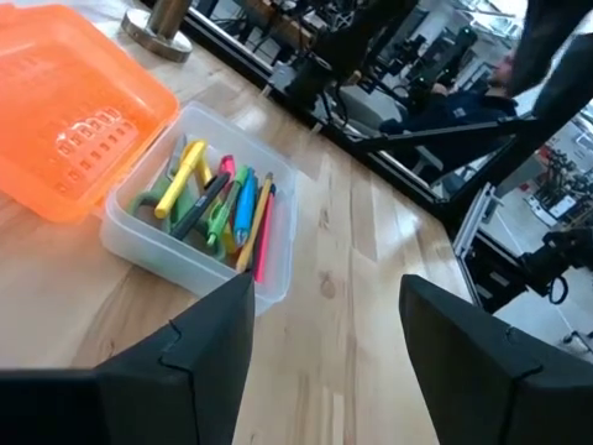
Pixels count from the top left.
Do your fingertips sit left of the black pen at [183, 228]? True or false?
False
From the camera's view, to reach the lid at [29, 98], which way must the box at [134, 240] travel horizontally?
Left
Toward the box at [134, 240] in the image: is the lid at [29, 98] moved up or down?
Down
